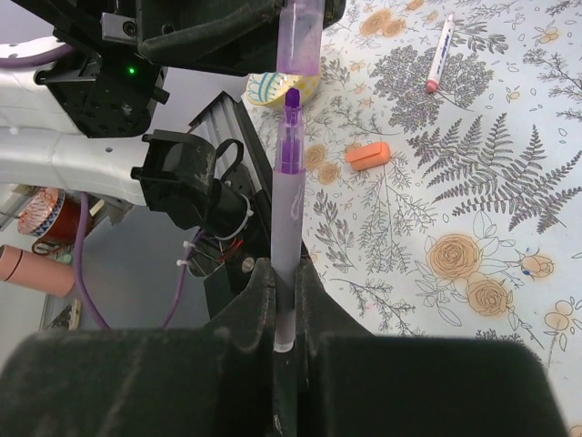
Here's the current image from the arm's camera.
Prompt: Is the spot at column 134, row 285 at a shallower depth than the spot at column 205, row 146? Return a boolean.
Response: False

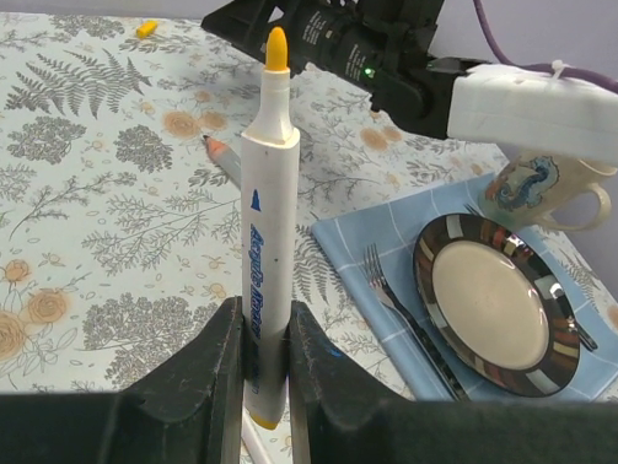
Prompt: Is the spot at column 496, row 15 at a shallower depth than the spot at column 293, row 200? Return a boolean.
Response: False

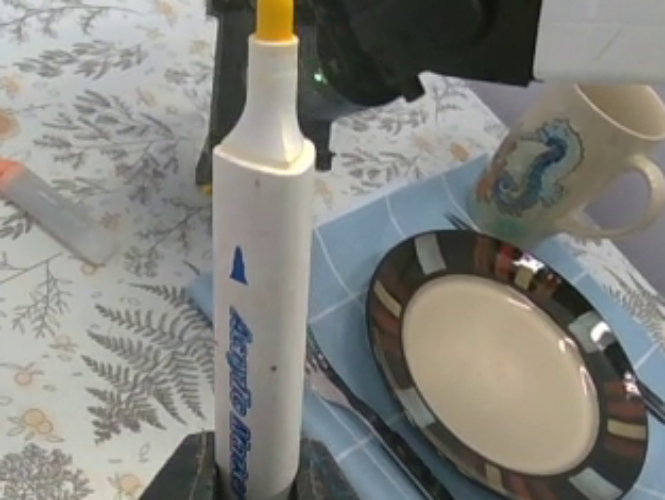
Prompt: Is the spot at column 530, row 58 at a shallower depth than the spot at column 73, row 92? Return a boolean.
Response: True

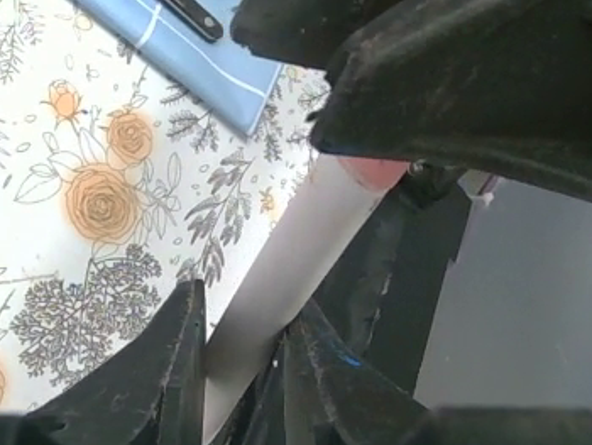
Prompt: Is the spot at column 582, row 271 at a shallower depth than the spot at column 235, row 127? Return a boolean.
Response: False

